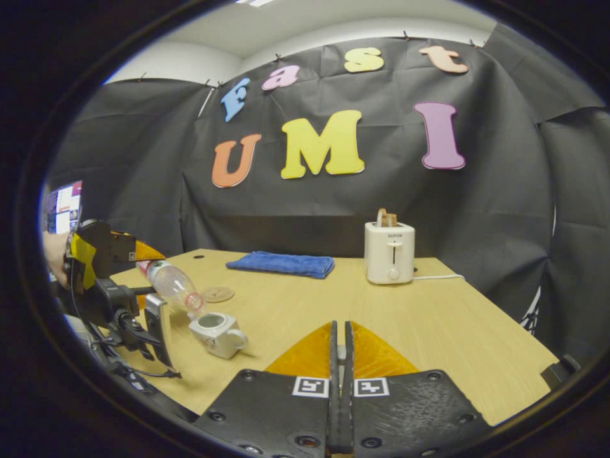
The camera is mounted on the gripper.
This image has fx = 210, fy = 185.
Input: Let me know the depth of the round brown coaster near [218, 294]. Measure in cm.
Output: About 45.8 centimeters from the camera.
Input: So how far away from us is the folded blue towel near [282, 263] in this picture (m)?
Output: It's about 0.668 meters away.
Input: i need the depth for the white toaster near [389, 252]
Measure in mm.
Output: Maybe 464 millimeters.
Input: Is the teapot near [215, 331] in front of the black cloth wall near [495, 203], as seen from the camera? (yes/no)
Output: yes
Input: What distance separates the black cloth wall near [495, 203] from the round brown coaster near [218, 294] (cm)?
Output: Estimated: 90.4 centimeters.
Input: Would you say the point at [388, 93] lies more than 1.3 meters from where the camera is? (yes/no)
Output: no
